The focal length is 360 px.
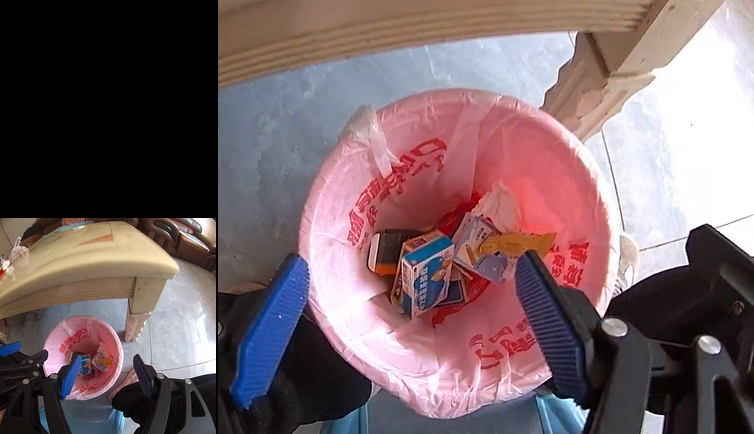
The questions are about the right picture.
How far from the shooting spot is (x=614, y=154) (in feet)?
2.004

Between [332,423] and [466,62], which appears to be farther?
[466,62]

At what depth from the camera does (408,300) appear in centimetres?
43.2

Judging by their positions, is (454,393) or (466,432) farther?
(466,432)

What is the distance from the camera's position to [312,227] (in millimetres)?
254

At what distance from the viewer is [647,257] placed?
593 mm

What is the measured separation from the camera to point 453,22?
0.193m

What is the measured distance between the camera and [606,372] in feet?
0.242

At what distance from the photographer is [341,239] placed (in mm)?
310

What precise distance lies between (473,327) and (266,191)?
40.1cm

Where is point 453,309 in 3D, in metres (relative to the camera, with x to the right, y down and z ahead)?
(-0.043, 0.131, 0.494)

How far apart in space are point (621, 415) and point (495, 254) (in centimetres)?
37.3

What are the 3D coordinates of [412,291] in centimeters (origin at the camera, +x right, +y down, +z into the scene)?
(-8.5, 9.0, 41.3)

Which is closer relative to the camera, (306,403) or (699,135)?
(306,403)

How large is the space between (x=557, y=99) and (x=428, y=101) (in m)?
0.204

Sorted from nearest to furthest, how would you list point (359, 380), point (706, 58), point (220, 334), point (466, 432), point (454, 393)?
1. point (220, 334)
2. point (454, 393)
3. point (359, 380)
4. point (466, 432)
5. point (706, 58)

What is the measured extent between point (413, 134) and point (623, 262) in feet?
1.179

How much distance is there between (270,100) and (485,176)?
43.5 cm

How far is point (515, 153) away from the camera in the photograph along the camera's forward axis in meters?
0.349

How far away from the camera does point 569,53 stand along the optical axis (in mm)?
636

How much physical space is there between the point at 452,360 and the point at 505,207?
0.618 feet

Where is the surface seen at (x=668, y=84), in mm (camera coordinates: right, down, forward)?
(411, -264, 664)

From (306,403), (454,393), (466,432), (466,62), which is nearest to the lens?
(454,393)
